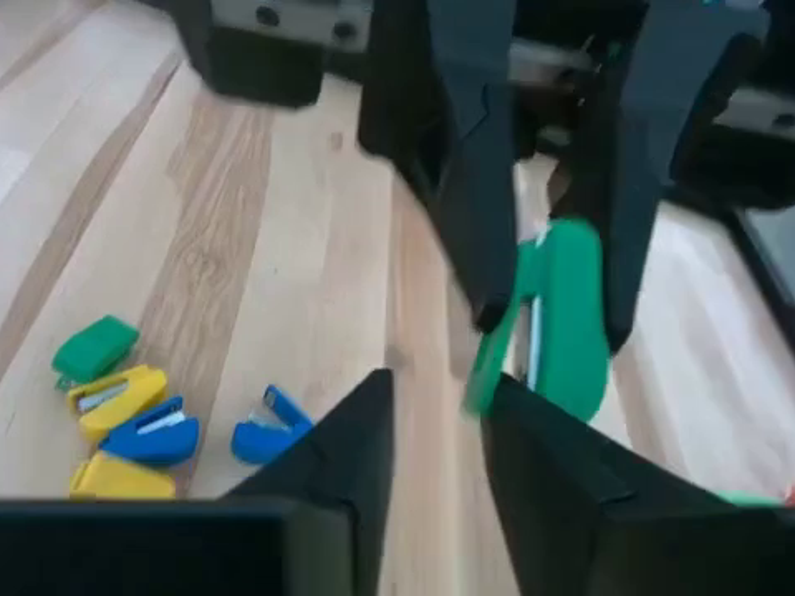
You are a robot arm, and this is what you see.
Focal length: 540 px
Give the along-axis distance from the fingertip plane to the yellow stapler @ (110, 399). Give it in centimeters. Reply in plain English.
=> Ignoring sideways offset, the yellow stapler @ (110, 399) is ahead of the fingertips along the gripper's axis by 11 cm.
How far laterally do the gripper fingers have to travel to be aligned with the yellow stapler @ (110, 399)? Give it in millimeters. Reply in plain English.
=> Lining my fingers up with the yellow stapler @ (110, 399) takes a sideways move of 131 mm to the left.
